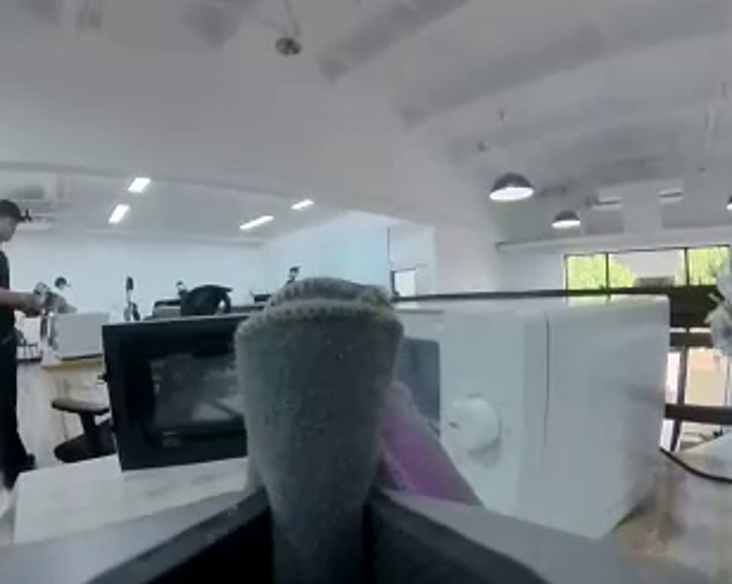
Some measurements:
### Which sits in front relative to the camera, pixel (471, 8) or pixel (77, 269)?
Pixel (471, 8)

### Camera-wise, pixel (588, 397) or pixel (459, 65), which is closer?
Pixel (588, 397)

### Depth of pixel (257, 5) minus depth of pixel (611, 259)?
-3.75 m

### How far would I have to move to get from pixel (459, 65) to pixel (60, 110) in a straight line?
4.24 m

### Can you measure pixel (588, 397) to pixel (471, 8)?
4.10 m

